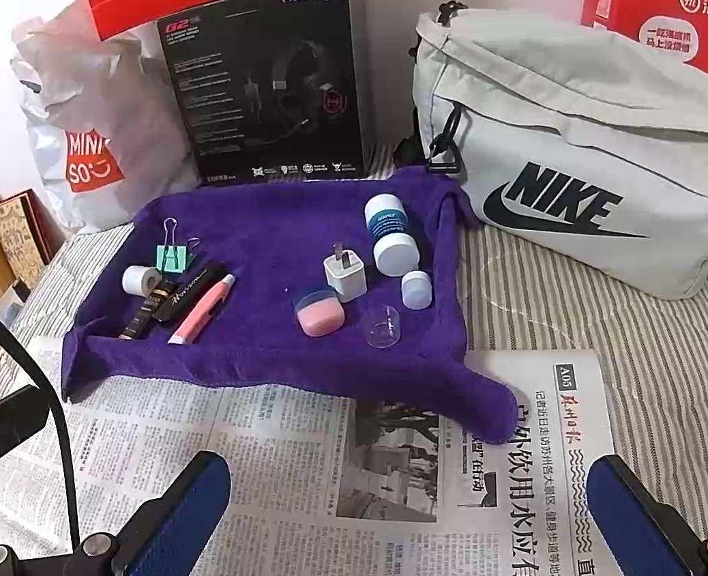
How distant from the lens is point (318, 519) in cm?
22.2

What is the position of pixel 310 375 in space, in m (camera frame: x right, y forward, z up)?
(-0.029, 0.269, -0.056)

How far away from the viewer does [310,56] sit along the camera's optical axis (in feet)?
1.23

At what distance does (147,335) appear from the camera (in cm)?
34.3

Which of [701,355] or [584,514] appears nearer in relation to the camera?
[584,514]

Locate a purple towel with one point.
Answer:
(263,349)

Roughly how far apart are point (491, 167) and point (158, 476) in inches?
13.82

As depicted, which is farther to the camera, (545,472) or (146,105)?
(146,105)

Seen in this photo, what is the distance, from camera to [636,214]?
0.866ft

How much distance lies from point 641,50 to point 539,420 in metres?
0.32

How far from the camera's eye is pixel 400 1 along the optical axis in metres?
0.40

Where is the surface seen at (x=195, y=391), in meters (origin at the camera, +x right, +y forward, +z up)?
(-0.124, 0.300, -0.076)

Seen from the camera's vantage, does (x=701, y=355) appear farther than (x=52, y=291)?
No

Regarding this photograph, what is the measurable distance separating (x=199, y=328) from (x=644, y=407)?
0.35m

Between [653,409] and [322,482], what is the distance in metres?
0.23

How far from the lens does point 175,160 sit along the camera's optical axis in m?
0.47

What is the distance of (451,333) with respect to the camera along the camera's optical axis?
26.0 cm

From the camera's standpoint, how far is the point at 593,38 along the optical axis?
0.26 meters
